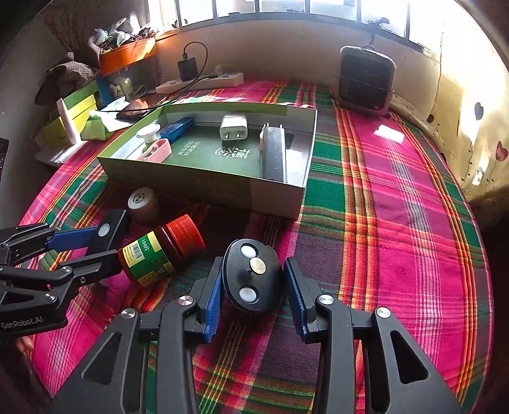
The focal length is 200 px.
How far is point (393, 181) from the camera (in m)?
0.178
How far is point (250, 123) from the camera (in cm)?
24.7
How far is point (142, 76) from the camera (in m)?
0.487
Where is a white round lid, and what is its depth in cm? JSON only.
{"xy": [152, 128], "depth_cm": 20.9}
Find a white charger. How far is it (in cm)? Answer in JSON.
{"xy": [234, 125], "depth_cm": 21.5}
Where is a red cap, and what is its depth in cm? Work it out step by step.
Position in the image: (188, 239)
Edge pixels: (176, 218), (195, 253)
Span in pixels = sqrt((195 - 176)^2 + (253 - 218)^2) = 40 px
True span ≈ 2.6 cm
Depth = focal length * true span / span in pixels = 200 * 2.6 / 40 = 13.0 cm
